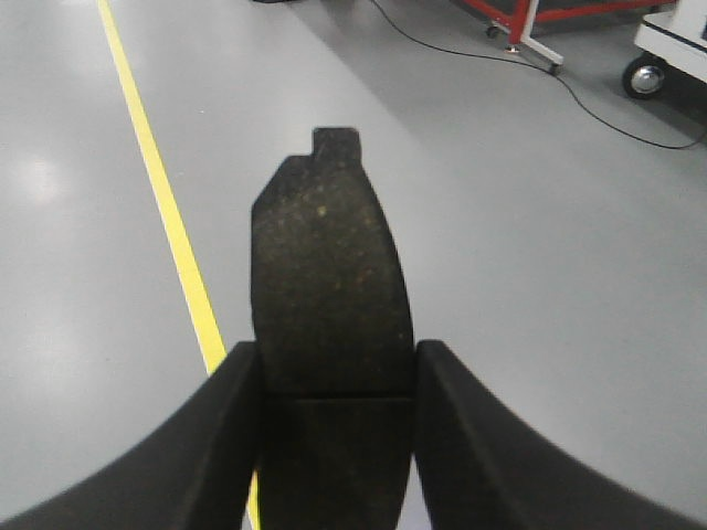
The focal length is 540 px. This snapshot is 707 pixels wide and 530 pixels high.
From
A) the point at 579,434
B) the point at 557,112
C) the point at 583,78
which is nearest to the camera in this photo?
the point at 579,434

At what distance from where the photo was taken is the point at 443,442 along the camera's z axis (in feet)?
0.32

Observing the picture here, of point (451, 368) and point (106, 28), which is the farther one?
point (106, 28)

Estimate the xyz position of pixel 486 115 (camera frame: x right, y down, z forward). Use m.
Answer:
(0.627, -0.542, 2.342)

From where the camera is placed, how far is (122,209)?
174.4 centimetres

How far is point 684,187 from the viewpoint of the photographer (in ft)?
6.51

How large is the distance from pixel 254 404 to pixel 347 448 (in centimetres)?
2.5

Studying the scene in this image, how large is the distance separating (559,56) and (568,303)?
62.38 inches

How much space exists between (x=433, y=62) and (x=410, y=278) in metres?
1.56

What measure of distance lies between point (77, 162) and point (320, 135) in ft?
6.65

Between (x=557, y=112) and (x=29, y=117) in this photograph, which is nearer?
(x=29, y=117)

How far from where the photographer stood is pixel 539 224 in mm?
1789

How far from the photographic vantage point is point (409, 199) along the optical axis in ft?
6.11

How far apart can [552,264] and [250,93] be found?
1.47 m

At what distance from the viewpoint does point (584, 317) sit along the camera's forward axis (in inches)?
58.87

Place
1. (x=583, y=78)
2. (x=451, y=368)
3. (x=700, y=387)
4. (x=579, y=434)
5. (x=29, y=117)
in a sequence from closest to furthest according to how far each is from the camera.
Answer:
(x=451, y=368) → (x=579, y=434) → (x=700, y=387) → (x=29, y=117) → (x=583, y=78)

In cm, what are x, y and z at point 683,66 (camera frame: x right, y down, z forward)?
(140.3, -71.6, 223.7)

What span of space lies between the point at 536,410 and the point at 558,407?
0.179 feet

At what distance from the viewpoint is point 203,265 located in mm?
1570

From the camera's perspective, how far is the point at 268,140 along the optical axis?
2097 millimetres

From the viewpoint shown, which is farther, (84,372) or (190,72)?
(190,72)

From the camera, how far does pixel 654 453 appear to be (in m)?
1.20

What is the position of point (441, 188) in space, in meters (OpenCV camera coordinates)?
(0.357, -0.188, 1.923)
